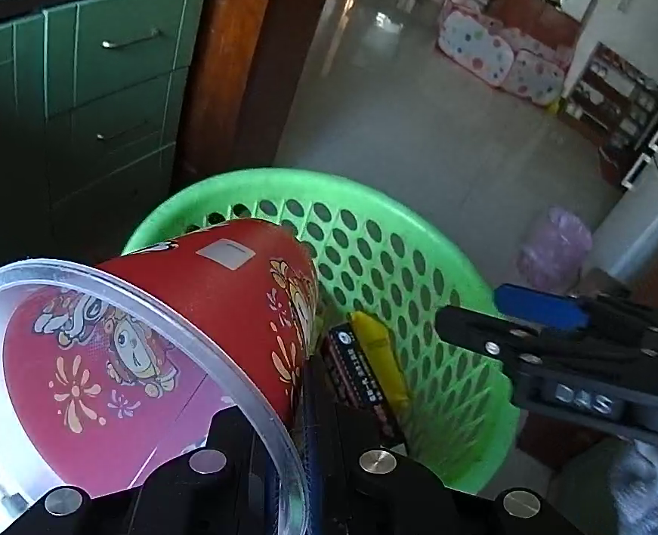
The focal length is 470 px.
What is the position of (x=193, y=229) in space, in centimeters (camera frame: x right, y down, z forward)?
(-9.5, -2.7, 31.6)

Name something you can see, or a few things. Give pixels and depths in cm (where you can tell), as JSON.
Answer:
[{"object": "green basket", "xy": [412, 248], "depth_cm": 38.2}, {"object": "red cup", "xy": [155, 346]}]

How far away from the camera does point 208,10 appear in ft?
2.966

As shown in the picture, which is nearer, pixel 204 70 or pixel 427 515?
pixel 427 515

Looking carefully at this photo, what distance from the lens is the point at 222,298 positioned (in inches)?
3.93

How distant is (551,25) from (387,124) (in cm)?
283.6

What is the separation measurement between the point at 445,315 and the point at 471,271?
5.66 inches

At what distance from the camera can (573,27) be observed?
11.523ft

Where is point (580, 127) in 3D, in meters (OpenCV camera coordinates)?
(2.208, -1.185, 3.502)

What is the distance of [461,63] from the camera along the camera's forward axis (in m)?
3.425

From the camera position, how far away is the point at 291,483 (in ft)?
0.288

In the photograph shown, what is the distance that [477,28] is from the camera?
10.599ft

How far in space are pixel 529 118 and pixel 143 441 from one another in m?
3.641

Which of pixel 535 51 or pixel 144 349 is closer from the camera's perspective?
pixel 144 349

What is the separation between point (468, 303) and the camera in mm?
352

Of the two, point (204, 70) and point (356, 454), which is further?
point (204, 70)

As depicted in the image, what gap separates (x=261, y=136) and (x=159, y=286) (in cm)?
120.7

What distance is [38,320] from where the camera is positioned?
0.358ft
